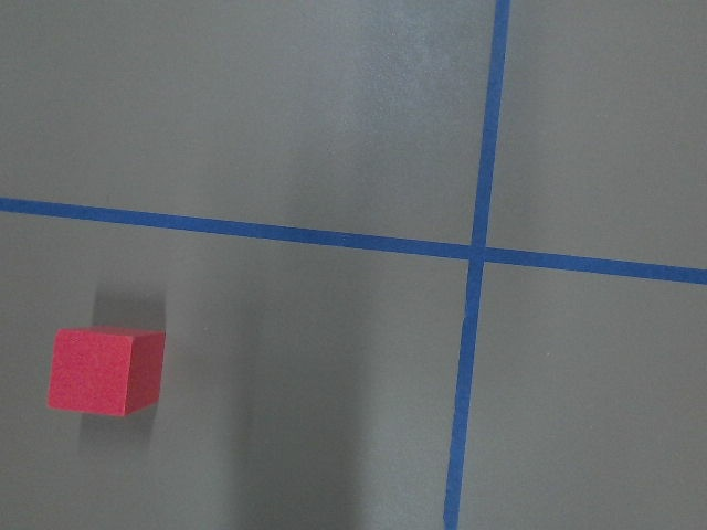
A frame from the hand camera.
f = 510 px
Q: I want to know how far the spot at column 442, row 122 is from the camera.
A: About 36.6 cm from the camera.
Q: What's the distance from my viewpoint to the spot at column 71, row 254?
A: 37.4 cm or so.
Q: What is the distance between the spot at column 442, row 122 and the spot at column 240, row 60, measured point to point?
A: ~15.6 cm
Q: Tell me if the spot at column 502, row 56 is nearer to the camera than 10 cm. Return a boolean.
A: false
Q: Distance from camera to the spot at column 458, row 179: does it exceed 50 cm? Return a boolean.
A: false
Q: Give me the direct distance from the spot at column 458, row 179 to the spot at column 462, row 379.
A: Somewhere around 14.1 cm.
